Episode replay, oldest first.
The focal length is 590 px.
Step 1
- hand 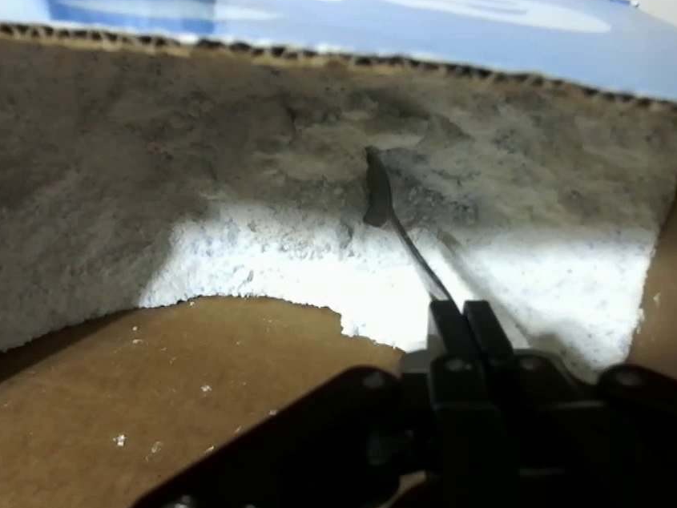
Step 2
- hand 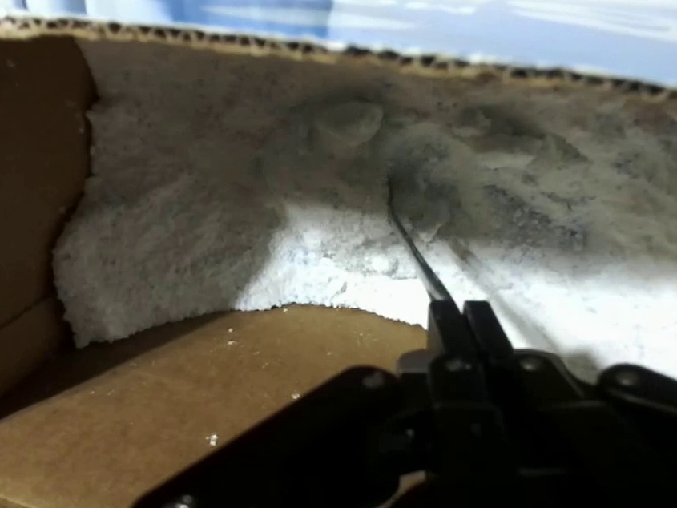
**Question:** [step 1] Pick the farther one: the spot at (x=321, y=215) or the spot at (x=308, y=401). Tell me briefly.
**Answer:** The spot at (x=321, y=215) is the more distant one.

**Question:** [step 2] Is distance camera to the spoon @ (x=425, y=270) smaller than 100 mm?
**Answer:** No

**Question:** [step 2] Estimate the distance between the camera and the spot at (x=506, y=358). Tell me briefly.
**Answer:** Maybe 131 mm.

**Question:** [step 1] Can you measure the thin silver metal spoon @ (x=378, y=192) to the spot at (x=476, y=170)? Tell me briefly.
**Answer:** ~48 mm

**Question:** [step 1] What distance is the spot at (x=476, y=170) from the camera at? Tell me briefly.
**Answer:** Depth: 260 mm.

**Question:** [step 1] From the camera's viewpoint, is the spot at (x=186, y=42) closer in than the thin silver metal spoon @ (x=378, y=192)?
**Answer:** Yes

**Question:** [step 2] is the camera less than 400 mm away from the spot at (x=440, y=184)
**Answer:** Yes

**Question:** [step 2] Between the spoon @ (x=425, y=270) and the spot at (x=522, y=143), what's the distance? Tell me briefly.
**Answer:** About 77 mm apart.

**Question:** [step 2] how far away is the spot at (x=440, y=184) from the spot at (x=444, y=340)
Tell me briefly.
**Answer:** Just about 142 mm.

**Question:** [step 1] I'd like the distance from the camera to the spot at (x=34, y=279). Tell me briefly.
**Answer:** It's 277 mm away.

